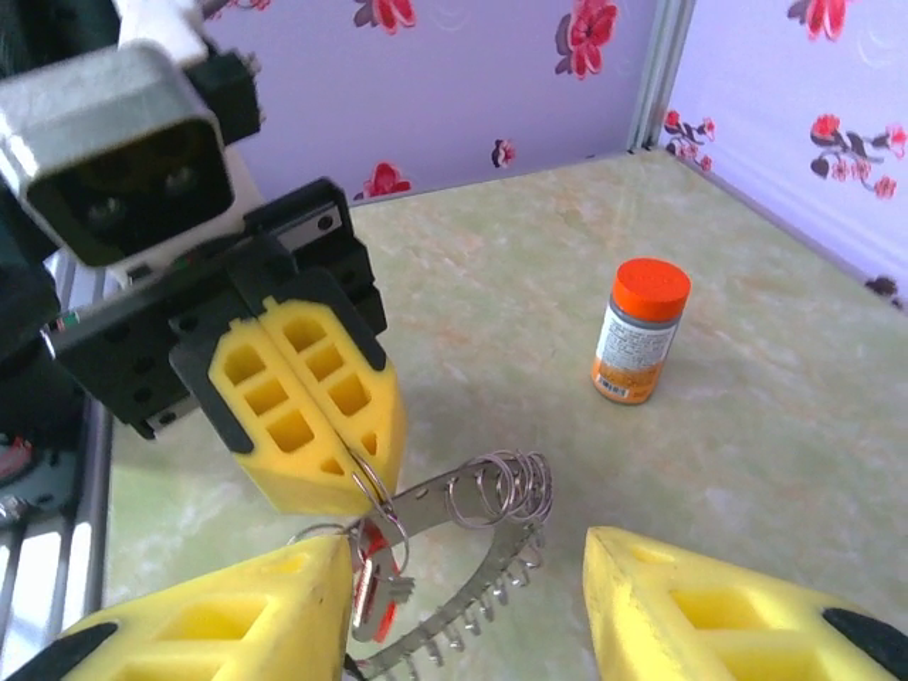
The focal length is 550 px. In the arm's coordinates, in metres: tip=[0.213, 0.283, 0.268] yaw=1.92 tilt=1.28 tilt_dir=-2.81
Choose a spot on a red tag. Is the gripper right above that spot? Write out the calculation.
Red tag: pixel (372, 571)
Where the gripper would land: below the picture
Error right in the picture ≈ -0.025 m
Error up in the picture ≈ 0.026 m
Picture right, in the arm's axes = (cos(yaw), sin(yaw)) = (cos(1.92), sin(1.92)) = (-0.342, 0.940)
Picture up, in the arm's axes = (-sin(yaw), cos(yaw)) = (-0.940, -0.342)
Move = error right * picture right + error up * picture up = -0.025 * (-0.342, 0.940) + 0.026 * (-0.940, -0.342) = (-0.016, -0.032) m
Target = tip + move = (0.213, 0.283) + (-0.016, -0.032) = (0.197, 0.251) m
Length of the move = sqrt((-0.016)^2 + (-0.032)^2) = 0.036 m
Lined up (within 0.02 m)? 0.036 >= 0.02, so no
